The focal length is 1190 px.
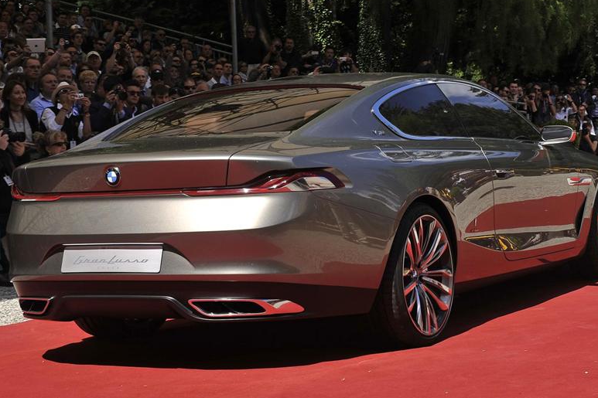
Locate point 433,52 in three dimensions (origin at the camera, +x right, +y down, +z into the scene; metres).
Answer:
(2.90, -3.15, 25.66)

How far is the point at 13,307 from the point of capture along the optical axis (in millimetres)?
8732

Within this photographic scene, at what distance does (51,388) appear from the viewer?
221 inches

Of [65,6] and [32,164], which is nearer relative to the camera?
[32,164]

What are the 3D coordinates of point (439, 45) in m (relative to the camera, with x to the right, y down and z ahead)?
(3.01, -3.30, 25.61)

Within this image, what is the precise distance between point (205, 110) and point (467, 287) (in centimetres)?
179

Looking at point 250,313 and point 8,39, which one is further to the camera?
point 8,39

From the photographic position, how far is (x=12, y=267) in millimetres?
6107

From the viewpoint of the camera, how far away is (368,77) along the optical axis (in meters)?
6.86

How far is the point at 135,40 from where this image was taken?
76.0 feet

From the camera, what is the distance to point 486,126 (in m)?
7.47

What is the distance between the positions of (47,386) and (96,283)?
54 cm

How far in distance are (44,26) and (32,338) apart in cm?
1809

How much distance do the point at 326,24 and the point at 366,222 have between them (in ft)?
67.3

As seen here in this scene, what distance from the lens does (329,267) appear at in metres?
5.63

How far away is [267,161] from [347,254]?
62 cm

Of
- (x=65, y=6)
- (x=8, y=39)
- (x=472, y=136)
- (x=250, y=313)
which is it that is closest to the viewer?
(x=250, y=313)

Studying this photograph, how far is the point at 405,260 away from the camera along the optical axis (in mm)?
6096

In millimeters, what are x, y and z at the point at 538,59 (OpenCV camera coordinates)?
(5233, -3038, 25942)

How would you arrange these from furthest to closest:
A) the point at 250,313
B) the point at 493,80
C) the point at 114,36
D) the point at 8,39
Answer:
1. the point at 493,80
2. the point at 114,36
3. the point at 8,39
4. the point at 250,313

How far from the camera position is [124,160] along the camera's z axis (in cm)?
570

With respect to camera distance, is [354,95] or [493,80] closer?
[354,95]

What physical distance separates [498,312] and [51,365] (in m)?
2.77
